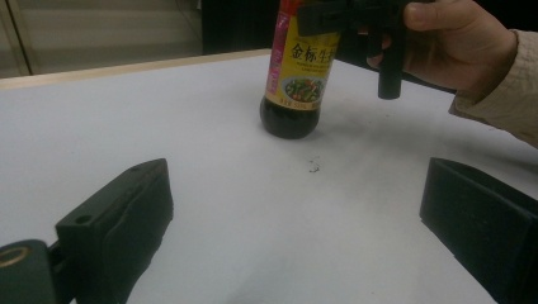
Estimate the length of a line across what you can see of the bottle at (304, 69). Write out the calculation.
Actual size ~ 5.5 cm
Edge pixels: (271, 63), (328, 74)
Size in pixels = sqrt((328 - 271)**2 + (74 - 63)**2) = 58 px
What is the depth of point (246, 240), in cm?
17.4
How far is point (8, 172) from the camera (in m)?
0.195
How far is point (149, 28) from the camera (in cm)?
154.3
